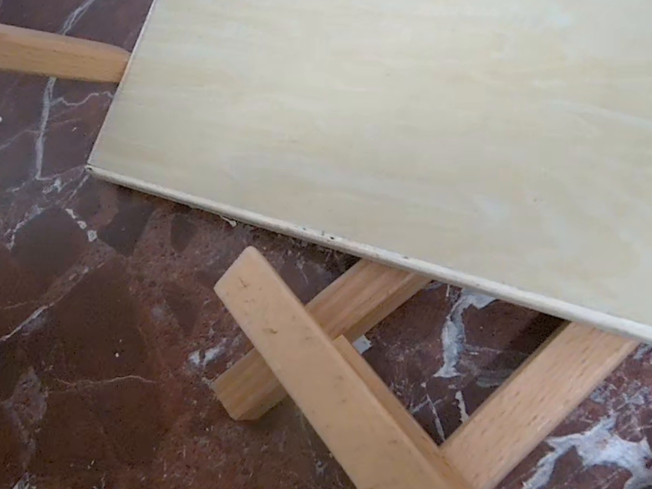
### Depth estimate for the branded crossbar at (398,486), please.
0.152 meters from the camera.

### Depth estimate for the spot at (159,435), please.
0.237 meters from the camera.

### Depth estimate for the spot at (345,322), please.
0.209 meters from the camera.

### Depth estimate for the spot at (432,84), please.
0.197 meters from the camera.

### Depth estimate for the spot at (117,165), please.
0.271 meters from the camera.

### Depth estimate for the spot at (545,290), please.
0.159 meters from the camera.

